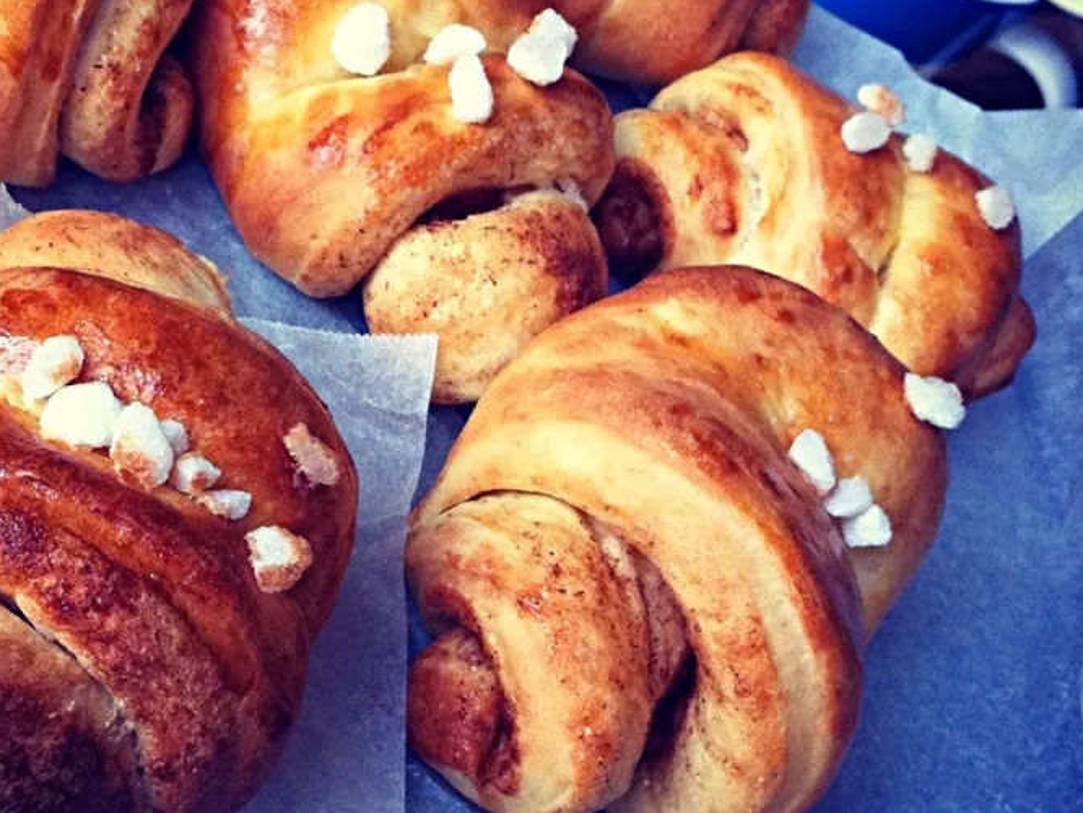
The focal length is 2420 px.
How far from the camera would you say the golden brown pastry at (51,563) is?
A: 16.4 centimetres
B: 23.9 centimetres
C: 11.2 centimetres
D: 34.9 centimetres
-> D
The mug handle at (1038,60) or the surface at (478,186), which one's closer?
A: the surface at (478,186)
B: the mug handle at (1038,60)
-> A
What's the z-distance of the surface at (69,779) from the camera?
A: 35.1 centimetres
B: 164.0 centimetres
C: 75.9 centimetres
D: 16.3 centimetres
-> A
